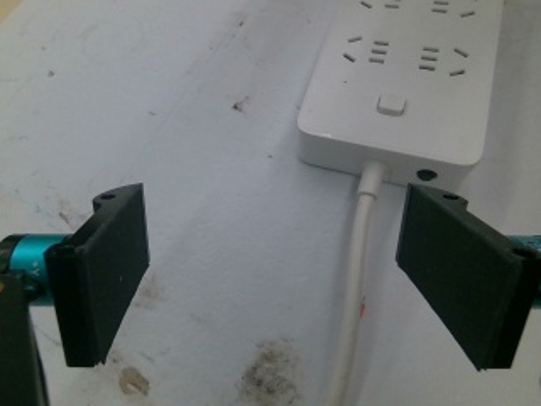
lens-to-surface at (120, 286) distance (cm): 8.5
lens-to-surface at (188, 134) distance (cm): 22.9
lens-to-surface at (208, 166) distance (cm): 21.8
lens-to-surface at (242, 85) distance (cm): 24.1
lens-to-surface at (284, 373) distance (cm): 16.7
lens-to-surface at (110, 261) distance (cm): 8.1
